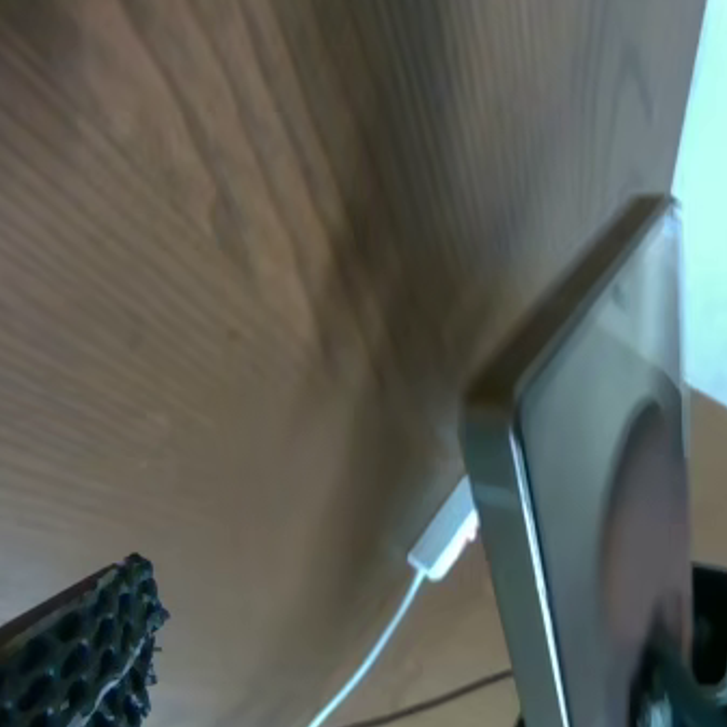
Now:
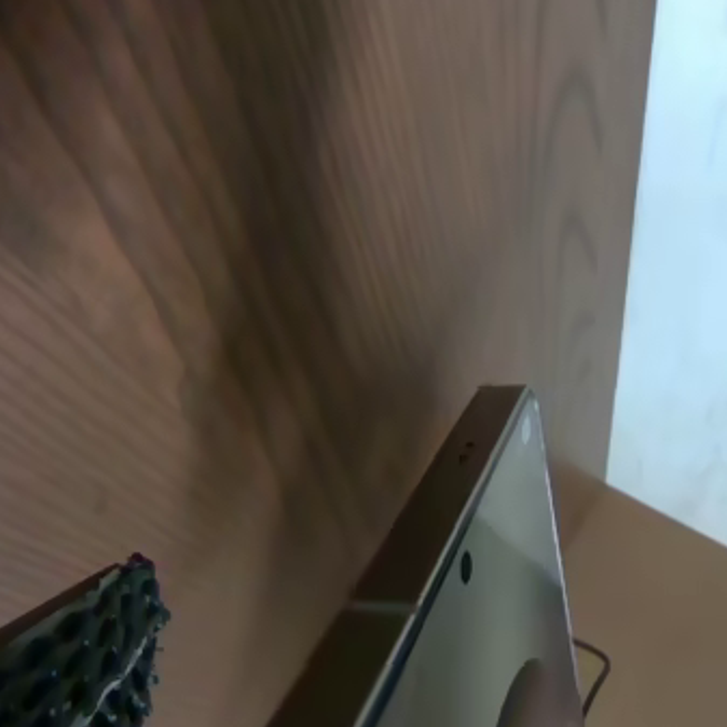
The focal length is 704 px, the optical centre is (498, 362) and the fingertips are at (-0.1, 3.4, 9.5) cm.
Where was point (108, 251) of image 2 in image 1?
[127, 41]
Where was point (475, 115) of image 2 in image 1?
out of view
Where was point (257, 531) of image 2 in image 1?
[296, 377]
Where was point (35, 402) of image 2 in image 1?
[57, 216]
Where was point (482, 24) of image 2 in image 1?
out of view
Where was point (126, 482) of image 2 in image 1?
[160, 313]
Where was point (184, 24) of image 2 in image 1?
out of view
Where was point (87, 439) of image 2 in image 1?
[117, 263]
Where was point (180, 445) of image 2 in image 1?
[215, 278]
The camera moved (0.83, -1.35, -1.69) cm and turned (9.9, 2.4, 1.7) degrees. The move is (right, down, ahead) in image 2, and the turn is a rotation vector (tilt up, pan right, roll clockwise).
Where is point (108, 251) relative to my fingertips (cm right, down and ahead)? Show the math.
In image 1: (127, 41)
Lens distortion: small
Corrected for the turn = (127, 41) rotated by (-9.9, -2.4, -1.7) degrees = (105, 184)
Disparity in y = 184 - 251 = -67 px
Pixels from centre = 184 - 362 = -178 px
Depth = (focal length × move down - pixels from centre × move ahead) / disparity = (704 × (-1.35) - (-178) × (-1.69)) / (-67) = (-950.4 - 300.82) / (-67) = -1251.22 / (-67) = 18.7 cm
Right of the camera = (x - centre x) × depth / focal length = (108 - 498) × 18.7 / 704 = -10.4 cm
Down from the camera = (y - centre y) × depth / focal length = (251 - 362) × 18.7 / 704 = -2.9 cm
From the fingertips = (right, down, depth) - fingertips = (-10.4, -2.9, 18.7) - (-0.1, 3.4, 9.5) = (-10.3, -6.3, 9.2) cm
Would closing now pinch that exact spot? no
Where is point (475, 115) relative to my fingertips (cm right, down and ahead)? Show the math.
In image 1: out of view, so can't triangulate
Estimated depth ≈ 30.1 cm
Right of the camera = (x - centre x) × depth / focal length = (475 - 498) × 30.1 / 704 = -1.0 cm
Down from the camera = (y - centre y) × depth / focal length = (115 - 362) × 30.1 / 704 = -10.6 cm
From the fingertips = (right, down, depth) - fingertips = (-1.0, -10.6, 30.1) - (-0.1, 3.4, 9.5) = (-0.9, -14.0, 20.6) cm
Would closing now pinch that exact spot? no
